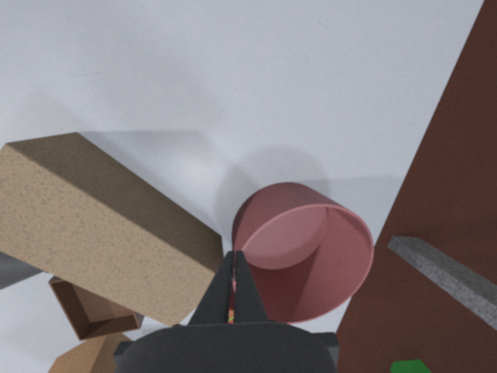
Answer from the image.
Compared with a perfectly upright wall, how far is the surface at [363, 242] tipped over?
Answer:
~4 degrees
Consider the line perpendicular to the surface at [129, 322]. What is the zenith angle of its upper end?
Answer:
~90 degrees
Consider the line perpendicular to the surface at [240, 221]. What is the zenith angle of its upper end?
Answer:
~85 degrees
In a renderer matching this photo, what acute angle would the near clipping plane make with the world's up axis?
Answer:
~67 degrees
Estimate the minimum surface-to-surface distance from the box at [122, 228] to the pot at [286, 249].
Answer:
~6 mm
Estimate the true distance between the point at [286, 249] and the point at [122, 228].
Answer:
~193 mm
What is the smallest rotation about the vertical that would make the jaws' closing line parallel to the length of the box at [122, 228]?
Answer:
~47 degrees
